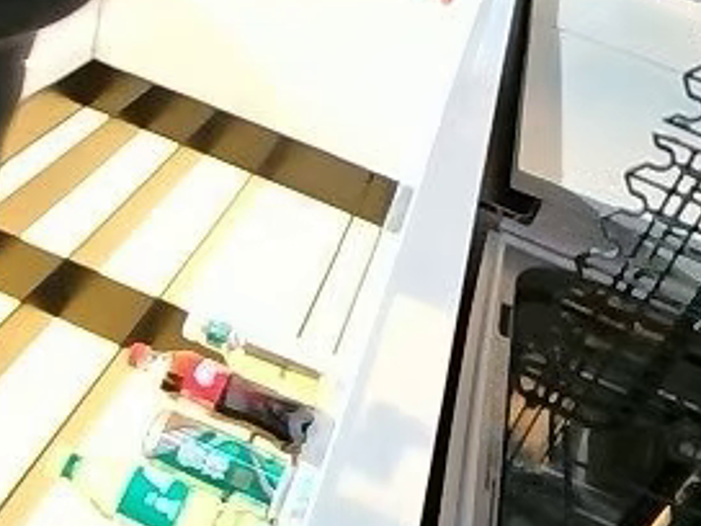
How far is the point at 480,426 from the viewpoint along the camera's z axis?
0.379 metres

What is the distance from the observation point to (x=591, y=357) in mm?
509

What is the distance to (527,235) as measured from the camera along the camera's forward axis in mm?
519

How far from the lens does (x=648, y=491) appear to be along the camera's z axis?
516 mm

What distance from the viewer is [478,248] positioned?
508 mm

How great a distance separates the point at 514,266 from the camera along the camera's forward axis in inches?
20.14
